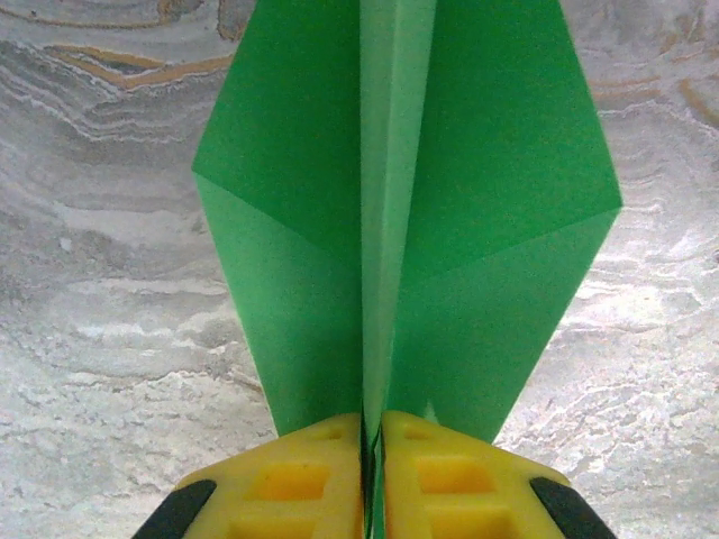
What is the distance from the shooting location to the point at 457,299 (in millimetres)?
82

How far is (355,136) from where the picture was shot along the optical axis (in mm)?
79

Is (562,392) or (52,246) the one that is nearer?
(52,246)

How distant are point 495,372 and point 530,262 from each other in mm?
25

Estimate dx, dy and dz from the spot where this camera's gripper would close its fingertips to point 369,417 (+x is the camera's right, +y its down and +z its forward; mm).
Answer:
(-1, -9, -14)

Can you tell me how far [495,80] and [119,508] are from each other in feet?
0.41

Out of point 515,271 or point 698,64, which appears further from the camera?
point 698,64

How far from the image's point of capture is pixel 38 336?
96mm

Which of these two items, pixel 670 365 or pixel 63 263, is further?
pixel 670 365

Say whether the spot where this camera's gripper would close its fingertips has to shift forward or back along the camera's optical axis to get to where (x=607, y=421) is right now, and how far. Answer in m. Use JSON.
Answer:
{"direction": "forward", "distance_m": 0.034}

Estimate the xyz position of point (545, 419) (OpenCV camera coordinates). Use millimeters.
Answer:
(50, 42, 123)

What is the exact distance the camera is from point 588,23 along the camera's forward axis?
0.11 metres

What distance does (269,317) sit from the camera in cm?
8.7

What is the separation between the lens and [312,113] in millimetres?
79

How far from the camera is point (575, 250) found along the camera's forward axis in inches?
3.13

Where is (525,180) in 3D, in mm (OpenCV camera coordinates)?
(28, -16, 77)

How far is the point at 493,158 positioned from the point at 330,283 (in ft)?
0.12

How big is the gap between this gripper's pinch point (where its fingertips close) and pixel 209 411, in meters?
0.04

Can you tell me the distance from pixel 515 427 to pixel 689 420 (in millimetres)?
58

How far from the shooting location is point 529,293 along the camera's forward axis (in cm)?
8.2

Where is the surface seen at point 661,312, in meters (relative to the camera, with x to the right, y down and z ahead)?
(0.084, 0.012, 0.124)

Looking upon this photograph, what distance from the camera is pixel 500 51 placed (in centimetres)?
7.7

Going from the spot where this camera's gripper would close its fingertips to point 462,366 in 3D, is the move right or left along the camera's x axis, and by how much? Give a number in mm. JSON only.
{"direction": "right", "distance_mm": 18}

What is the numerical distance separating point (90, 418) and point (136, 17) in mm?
89
